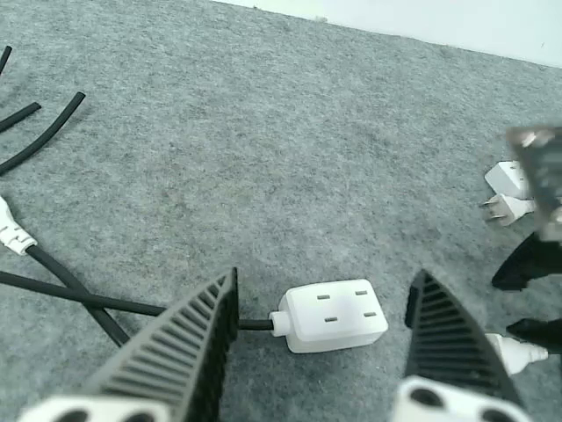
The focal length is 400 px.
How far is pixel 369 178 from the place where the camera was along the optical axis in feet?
0.956

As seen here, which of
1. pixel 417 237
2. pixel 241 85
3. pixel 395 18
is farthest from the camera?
pixel 395 18

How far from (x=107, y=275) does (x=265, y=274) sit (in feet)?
0.261

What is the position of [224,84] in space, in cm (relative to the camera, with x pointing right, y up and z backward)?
(-4.4, 10.1, -31.6)

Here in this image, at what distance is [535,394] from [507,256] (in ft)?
0.312

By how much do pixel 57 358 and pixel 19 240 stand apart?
2.32 inches

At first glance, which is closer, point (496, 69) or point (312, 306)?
point (312, 306)

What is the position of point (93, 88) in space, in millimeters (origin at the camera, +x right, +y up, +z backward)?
(-127, 84, -273)

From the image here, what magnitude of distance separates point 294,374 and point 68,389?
9.6cm

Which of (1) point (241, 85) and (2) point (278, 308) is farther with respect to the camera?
(1) point (241, 85)

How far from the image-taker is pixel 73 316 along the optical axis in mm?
176

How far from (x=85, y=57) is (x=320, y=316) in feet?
0.821

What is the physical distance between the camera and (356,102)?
13.81 inches

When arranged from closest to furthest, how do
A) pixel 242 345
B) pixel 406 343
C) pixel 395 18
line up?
pixel 242 345, pixel 406 343, pixel 395 18

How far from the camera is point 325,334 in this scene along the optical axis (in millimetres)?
185

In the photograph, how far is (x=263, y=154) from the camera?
27.7cm

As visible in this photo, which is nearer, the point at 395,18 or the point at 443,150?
the point at 443,150

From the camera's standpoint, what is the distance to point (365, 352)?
20.4cm

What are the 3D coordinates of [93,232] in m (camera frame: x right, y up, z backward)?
(-0.095, -0.011, -0.205)

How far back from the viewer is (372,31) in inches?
17.65

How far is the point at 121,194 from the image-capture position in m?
0.224

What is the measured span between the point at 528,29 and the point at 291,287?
0.468 metres

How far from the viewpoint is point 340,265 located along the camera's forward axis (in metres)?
0.235
